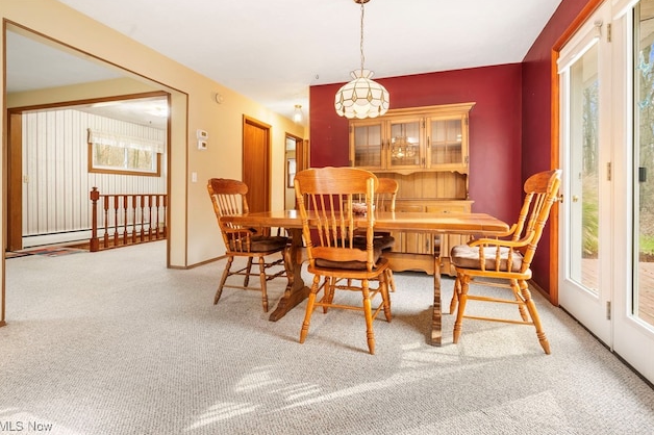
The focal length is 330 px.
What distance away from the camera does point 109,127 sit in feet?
22.2

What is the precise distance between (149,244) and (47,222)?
1.77 meters

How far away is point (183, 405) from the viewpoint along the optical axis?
4.32 ft

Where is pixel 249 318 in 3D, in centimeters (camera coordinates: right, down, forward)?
(-53, 69, 228)

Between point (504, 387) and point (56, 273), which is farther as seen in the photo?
point (56, 273)

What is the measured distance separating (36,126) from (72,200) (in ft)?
4.45

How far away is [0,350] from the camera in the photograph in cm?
178

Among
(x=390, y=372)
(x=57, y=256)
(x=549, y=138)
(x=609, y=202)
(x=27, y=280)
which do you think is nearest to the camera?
(x=390, y=372)

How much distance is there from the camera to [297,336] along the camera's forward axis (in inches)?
77.9

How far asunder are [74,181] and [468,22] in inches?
271

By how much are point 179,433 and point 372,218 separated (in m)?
1.21

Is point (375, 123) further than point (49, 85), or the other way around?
point (49, 85)

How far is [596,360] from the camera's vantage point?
66.0 inches

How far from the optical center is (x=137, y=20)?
286cm

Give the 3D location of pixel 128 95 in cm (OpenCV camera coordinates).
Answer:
(-243, -150, 411)

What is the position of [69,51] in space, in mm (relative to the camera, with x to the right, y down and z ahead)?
(-2086, -1345, 2710)

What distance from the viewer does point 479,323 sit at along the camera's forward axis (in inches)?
85.3

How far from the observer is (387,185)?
2.95 m

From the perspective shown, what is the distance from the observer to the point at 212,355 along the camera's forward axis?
174 centimetres

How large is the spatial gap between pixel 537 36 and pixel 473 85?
2.77 feet

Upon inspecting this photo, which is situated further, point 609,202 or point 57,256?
point 57,256

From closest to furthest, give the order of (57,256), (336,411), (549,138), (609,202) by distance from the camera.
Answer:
(336,411), (609,202), (549,138), (57,256)

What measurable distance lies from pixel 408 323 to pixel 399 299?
0.54 metres
